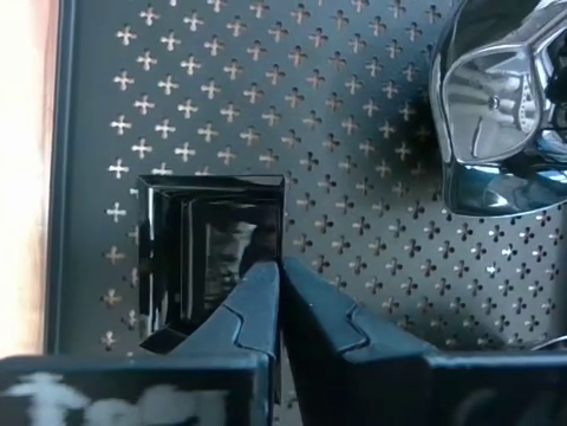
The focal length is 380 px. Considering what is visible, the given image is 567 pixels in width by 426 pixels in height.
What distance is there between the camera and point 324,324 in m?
0.069

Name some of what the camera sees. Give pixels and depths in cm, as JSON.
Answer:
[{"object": "rounded glossy plate", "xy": [523, 118], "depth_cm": 16.1}, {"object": "small square black plate", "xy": [210, 256], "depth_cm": 13.9}]

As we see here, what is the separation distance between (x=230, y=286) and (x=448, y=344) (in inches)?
3.95

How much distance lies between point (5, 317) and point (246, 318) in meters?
0.113

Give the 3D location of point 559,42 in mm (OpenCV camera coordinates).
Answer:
(104, -65, 154)

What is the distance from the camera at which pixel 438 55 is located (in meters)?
0.150

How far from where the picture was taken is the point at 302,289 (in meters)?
0.084

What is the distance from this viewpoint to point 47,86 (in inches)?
5.07

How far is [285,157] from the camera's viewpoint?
15.0 cm

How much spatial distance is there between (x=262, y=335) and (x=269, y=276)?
0.026 m

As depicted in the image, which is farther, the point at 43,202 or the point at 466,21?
the point at 466,21

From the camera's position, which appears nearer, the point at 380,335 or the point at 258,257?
the point at 380,335

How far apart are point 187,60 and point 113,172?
0.160ft

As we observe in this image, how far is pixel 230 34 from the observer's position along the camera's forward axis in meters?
0.142

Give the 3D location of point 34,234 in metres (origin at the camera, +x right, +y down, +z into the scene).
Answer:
(-0.090, 0.008, 0.131)

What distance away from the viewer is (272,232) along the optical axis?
0.470 feet

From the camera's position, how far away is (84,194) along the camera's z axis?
5.18 inches

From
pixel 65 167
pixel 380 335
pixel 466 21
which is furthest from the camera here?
pixel 466 21
